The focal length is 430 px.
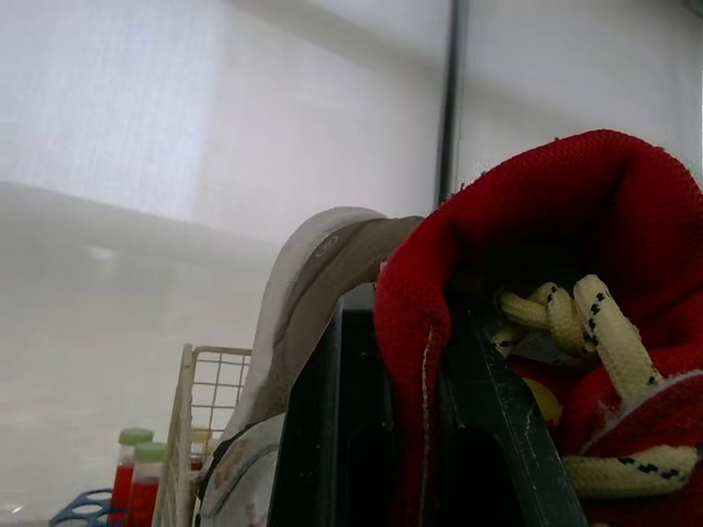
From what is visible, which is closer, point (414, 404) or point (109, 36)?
point (414, 404)

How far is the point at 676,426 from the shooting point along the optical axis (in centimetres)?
6.0

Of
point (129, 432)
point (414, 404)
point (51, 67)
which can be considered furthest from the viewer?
point (51, 67)

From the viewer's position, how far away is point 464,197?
0.073 m

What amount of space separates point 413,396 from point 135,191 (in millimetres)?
797

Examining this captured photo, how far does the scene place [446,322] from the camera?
0.208 ft

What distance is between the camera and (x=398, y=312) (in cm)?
6.4

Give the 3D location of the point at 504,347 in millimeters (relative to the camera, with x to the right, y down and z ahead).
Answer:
(29, 16, 82)

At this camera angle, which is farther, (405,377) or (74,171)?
(74,171)

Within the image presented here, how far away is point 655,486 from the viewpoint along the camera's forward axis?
6.1 cm

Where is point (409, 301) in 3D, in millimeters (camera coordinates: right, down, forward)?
(8, 5, 63)

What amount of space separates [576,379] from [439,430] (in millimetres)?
31

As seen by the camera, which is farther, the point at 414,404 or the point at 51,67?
the point at 51,67

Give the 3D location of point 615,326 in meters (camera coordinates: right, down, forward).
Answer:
(0.041, 0.010, 0.068)

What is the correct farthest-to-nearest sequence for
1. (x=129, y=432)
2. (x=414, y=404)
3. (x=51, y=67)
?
(x=51, y=67), (x=129, y=432), (x=414, y=404)

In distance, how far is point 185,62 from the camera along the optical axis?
79.2cm

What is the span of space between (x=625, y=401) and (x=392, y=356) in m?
0.036

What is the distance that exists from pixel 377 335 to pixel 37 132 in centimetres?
84.0

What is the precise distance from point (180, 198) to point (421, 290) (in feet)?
2.582

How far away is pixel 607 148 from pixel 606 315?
2.7 cm

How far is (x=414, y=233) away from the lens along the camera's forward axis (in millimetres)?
72

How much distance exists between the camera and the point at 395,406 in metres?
0.061

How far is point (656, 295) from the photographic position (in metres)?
0.077
